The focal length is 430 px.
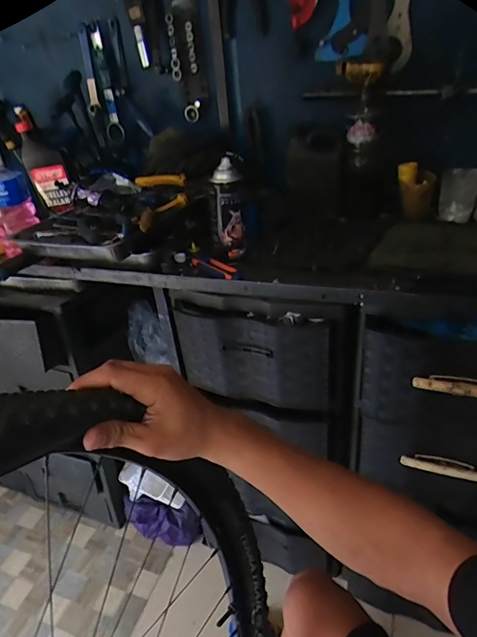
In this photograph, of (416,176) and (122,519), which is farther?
(122,519)

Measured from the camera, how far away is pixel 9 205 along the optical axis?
878 millimetres

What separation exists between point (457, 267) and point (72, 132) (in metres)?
0.95

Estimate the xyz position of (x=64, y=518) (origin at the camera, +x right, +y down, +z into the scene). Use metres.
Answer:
(-0.559, 0.643, 1.378)

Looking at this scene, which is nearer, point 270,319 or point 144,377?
point 144,377

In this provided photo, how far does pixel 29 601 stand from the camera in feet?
3.78

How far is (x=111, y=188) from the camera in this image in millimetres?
978

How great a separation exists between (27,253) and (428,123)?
837 mm

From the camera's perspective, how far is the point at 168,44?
0.94 meters

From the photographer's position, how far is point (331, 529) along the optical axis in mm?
410

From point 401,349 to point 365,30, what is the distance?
609 mm

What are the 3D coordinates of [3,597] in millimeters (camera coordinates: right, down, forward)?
(-640, 760, 1166)

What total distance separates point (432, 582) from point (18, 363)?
0.95 meters

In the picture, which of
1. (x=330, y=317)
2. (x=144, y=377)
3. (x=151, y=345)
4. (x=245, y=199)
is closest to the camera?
(x=144, y=377)

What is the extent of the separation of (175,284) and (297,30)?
0.56 m

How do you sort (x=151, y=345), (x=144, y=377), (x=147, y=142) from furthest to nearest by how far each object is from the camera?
(x=151, y=345) > (x=147, y=142) > (x=144, y=377)

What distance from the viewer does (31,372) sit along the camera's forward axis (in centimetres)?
101.5

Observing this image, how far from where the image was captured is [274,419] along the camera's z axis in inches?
31.96

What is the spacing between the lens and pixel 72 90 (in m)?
0.97

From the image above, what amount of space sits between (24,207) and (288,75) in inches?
24.35

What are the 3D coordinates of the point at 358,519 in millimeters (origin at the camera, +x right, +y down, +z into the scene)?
(112, 187, 399)

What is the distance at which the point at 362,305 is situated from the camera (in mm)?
661

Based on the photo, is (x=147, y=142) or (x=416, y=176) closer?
(x=416, y=176)
